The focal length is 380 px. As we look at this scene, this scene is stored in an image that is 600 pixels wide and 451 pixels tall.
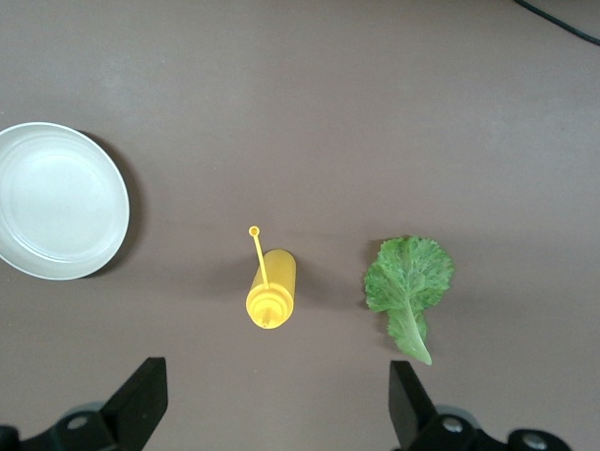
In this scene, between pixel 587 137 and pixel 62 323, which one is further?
pixel 62 323

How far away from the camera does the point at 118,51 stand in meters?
0.468

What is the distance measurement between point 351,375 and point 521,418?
0.270m

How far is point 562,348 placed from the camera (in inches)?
21.12

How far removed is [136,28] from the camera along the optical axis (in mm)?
462

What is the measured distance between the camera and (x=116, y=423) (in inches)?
4.44

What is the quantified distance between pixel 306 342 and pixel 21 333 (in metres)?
0.405

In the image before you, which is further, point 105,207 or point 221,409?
point 221,409

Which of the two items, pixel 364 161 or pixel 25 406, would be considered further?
pixel 25 406

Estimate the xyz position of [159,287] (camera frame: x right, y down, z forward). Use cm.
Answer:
(-19.3, 8.5, 52.5)

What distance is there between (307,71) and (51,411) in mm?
606

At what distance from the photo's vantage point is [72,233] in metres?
0.505

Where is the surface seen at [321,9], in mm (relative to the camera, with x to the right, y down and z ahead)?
(25, -259, 456)

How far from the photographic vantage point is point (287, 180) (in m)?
0.495

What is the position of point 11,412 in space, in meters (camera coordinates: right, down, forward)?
(-0.427, 0.276, 0.564)

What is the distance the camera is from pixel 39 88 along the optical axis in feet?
1.564

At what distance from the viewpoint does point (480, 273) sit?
517mm

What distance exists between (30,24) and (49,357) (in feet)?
1.450

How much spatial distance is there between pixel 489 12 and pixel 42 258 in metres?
0.647

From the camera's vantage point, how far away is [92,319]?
535mm

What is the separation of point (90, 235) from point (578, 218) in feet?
2.135
